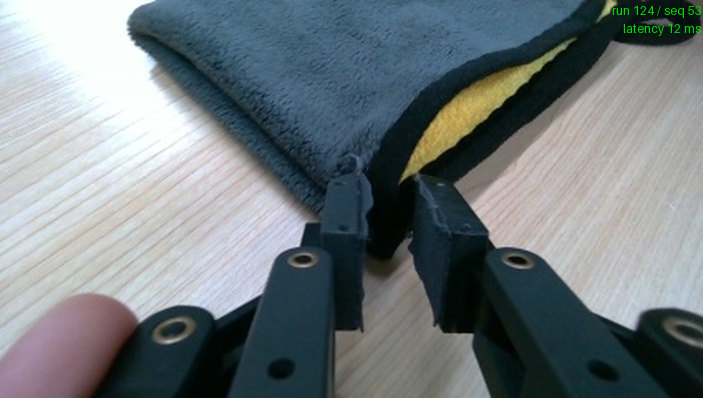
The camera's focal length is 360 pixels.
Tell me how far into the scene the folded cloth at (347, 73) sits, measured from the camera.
13.5 cm.
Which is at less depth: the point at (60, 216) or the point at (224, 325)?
Pretty sure it's the point at (224, 325).
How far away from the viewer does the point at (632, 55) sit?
It's about 18.0 cm away.
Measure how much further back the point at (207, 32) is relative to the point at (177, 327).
8.2 cm.
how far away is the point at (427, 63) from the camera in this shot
14.3 cm.
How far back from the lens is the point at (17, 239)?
Maybe 11.7 cm.
